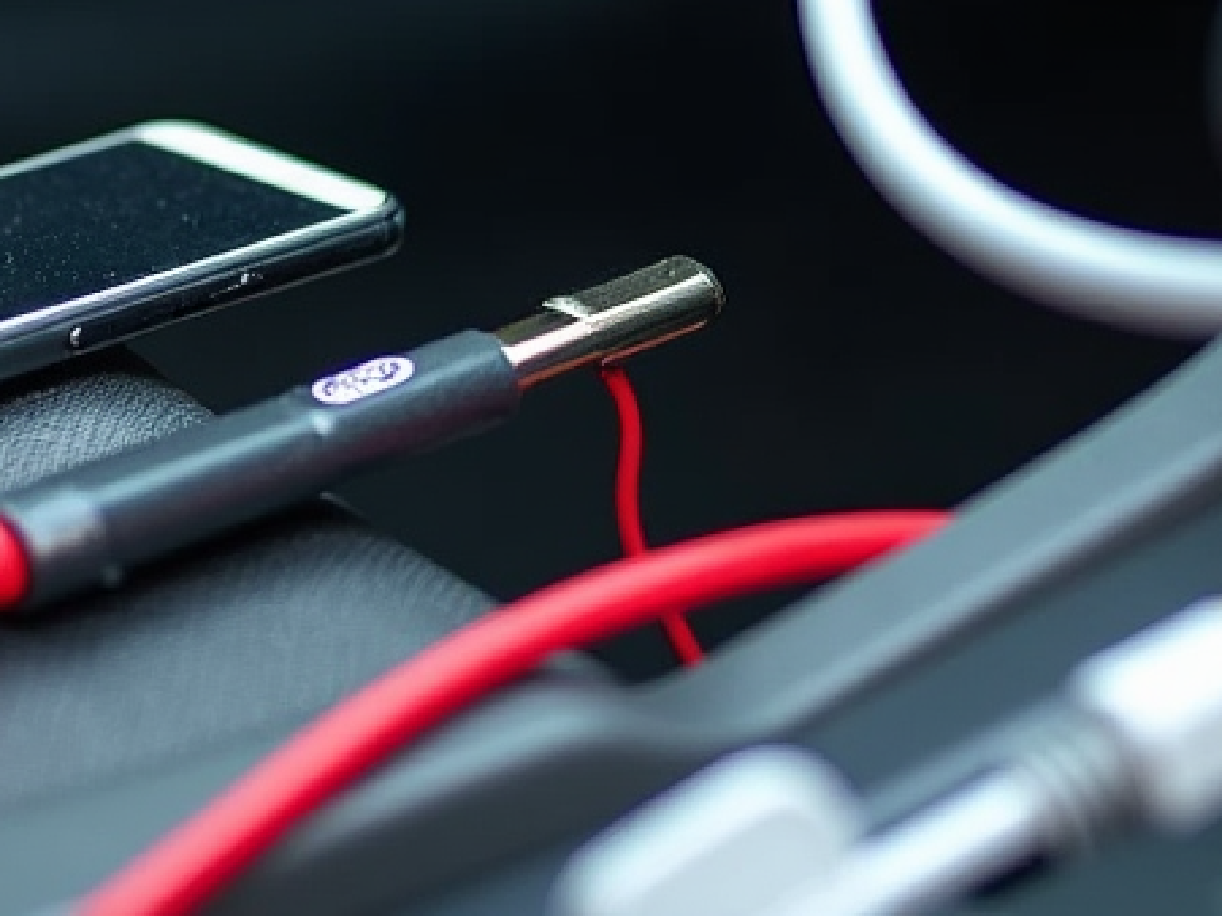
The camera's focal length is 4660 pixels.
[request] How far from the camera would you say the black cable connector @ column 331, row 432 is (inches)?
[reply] 23.8 inches
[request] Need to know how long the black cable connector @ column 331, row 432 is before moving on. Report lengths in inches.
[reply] 3.8 inches
